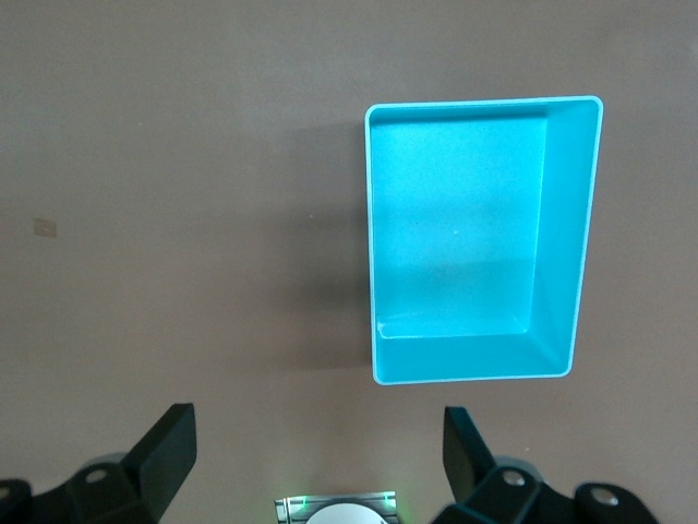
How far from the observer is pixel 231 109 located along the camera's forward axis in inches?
20.20

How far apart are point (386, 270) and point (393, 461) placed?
0.319 metres

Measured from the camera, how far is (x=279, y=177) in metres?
0.537

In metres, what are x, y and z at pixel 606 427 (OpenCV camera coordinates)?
(0.397, 0.254, 0.650)

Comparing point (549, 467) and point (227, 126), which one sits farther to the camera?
point (549, 467)

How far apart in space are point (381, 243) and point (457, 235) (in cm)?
10.2

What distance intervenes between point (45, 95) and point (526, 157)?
596 millimetres

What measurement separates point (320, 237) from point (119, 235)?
0.877 feet

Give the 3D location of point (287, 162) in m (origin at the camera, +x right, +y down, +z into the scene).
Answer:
(-0.081, -0.128, 0.532)

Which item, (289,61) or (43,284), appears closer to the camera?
(289,61)

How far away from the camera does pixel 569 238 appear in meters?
0.486

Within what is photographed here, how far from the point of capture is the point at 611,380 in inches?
24.62

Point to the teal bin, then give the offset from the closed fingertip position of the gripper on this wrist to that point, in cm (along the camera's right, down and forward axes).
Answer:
[567,251], offset (26.4, -7.4, 32.9)

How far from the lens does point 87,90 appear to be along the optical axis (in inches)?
19.91

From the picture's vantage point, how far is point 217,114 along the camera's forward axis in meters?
0.515

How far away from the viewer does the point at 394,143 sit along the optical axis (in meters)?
0.525

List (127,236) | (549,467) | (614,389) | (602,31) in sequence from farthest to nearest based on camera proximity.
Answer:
1. (549,467)
2. (614,389)
3. (127,236)
4. (602,31)

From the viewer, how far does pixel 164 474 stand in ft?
0.407
